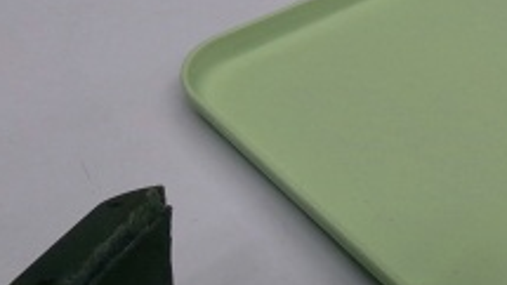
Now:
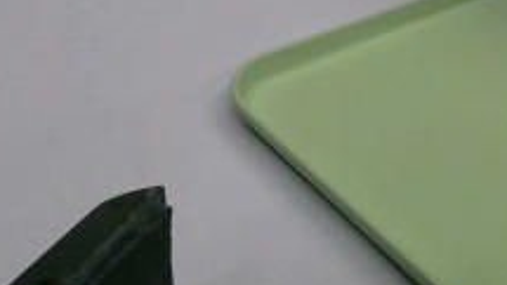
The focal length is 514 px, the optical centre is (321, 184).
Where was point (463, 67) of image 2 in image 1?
[432, 41]
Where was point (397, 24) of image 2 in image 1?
out of view
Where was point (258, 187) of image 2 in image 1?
[211, 183]
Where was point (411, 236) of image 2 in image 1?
[372, 230]
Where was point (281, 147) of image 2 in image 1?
[234, 139]
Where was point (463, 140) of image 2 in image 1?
[430, 121]
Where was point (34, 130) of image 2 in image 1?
out of view
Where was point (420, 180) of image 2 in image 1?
[384, 167]
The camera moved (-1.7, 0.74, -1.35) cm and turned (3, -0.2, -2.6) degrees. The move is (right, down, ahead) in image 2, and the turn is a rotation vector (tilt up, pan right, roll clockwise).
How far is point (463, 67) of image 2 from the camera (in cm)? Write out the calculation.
Match in image 1: (432, 41)
Lens distortion: small
Corrected for the turn = (432, 41) rotated by (-3, 0.2, 2.6) degrees = (438, 75)
Disparity in x = 438 − 463 = -25 px
Pixels from centre = 438 − 321 = 117 px
Depth = (focal length × move right − pixels from centre × move ahead) ÷ disparity = (514 × (-1.7) − 117 × (-1.35)) ÷ (-25) = (-873.8 − (-157.95)) ÷ (-25) = -715.85 ÷ (-25) = 28.6 cm
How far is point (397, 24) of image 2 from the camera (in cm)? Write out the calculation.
Match in image 1: out of view, so can't triangulate
Estimated depth ≈ 31.2 cm
